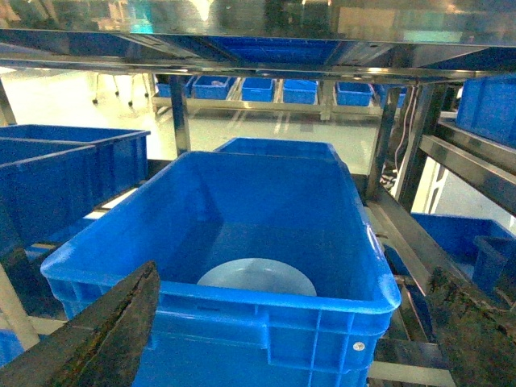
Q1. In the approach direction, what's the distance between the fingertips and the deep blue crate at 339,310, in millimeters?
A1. 98 millimeters.

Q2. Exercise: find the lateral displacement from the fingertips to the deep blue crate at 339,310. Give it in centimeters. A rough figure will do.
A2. Right by 5 centimeters.

